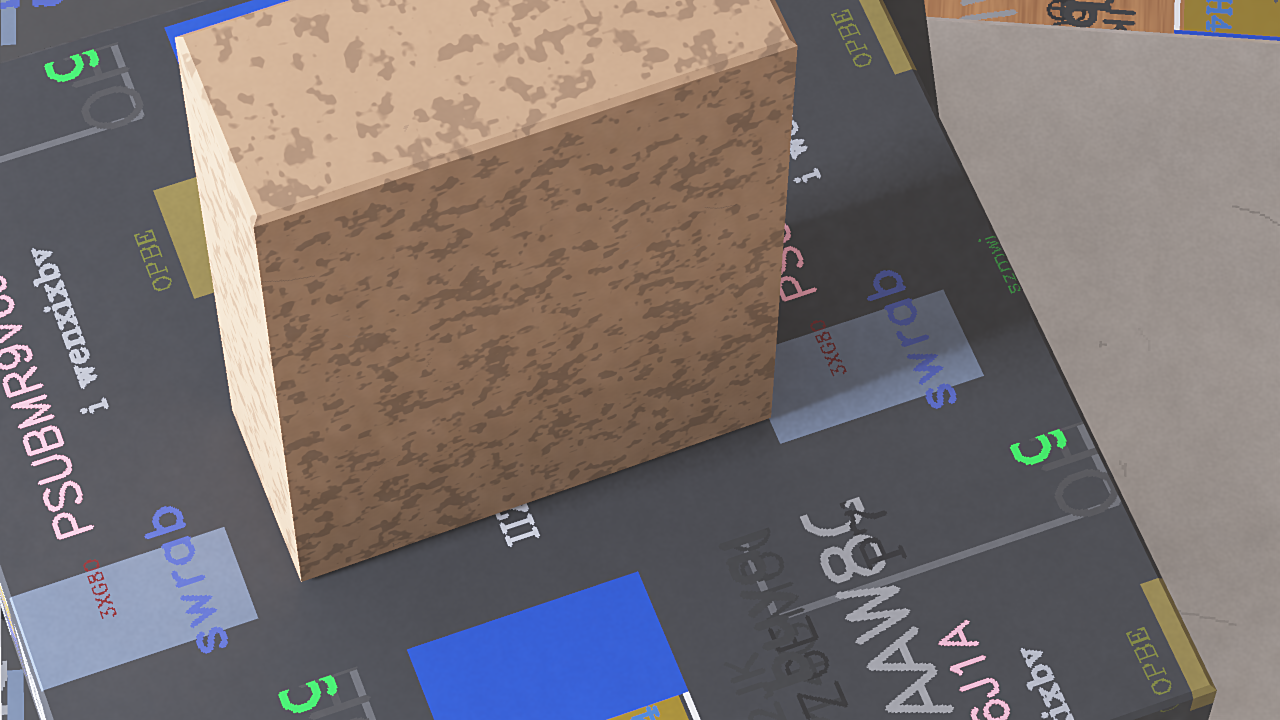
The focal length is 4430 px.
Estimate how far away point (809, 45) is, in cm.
64.1
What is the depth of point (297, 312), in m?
0.536
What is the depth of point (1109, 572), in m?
0.600
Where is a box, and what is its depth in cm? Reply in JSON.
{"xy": [486, 246], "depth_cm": 54.0}
